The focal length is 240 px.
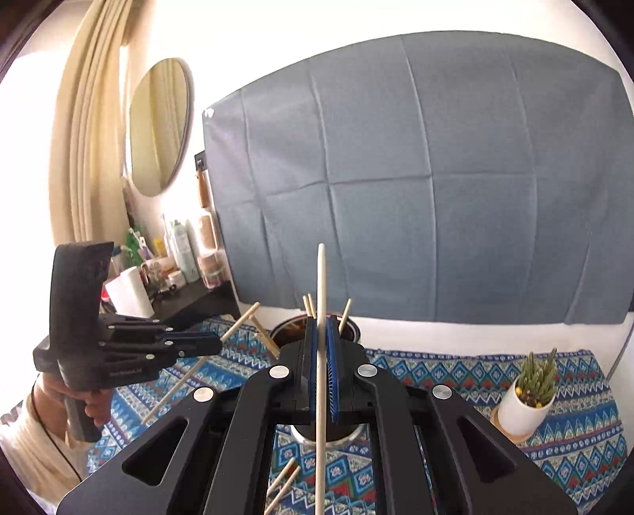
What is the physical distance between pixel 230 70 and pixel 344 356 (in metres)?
0.736

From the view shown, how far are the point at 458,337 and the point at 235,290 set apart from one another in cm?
65.5

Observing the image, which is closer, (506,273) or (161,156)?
(506,273)

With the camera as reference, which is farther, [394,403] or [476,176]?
[476,176]

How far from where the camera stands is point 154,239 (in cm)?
89.5

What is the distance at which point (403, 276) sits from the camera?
47.7cm

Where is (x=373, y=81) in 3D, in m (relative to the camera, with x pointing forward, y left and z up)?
(0.363, -0.110, 0.351)

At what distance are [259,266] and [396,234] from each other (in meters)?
0.382

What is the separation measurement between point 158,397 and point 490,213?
2.386 feet

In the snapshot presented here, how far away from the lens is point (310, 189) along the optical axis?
1.667ft

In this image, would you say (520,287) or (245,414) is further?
(520,287)

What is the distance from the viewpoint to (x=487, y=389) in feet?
0.925

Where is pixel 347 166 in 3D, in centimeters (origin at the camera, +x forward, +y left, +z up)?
(45.4, -6.1, 19.3)

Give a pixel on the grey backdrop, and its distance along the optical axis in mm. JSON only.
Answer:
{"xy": [435, 159], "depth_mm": 371}

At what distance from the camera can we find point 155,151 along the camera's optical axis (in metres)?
0.724

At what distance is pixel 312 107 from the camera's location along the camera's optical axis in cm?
44.0

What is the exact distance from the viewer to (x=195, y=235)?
75.0 centimetres

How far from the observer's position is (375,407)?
62mm
